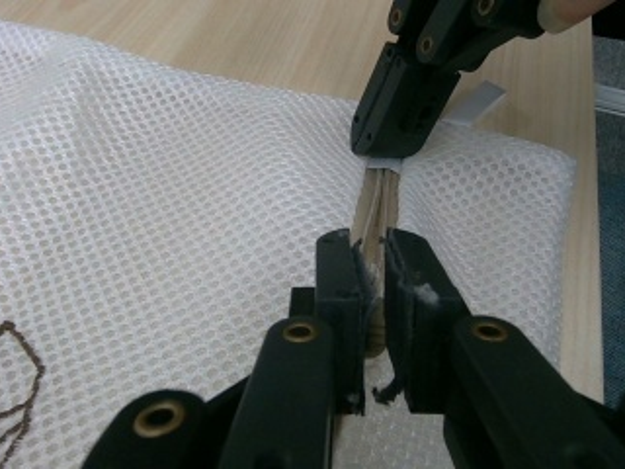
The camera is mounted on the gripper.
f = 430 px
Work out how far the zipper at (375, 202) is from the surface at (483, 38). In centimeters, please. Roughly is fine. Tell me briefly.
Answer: Looks like 6 cm.
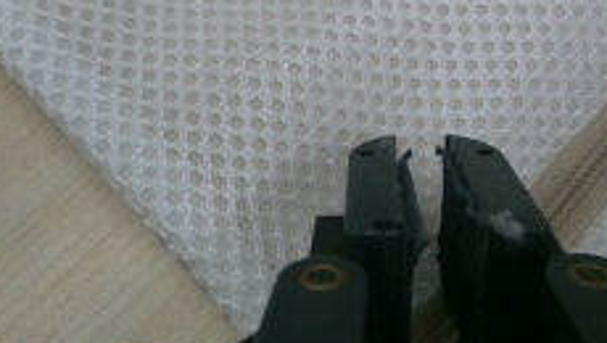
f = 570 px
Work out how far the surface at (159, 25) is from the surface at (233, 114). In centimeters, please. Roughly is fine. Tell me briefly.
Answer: Looks like 3 cm.
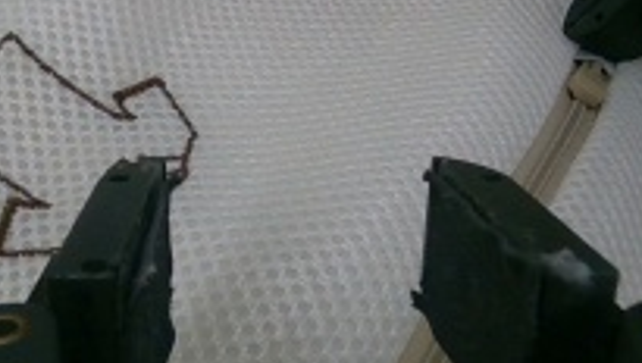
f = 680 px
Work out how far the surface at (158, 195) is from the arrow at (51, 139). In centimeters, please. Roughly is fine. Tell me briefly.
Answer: Looks like 9 cm.
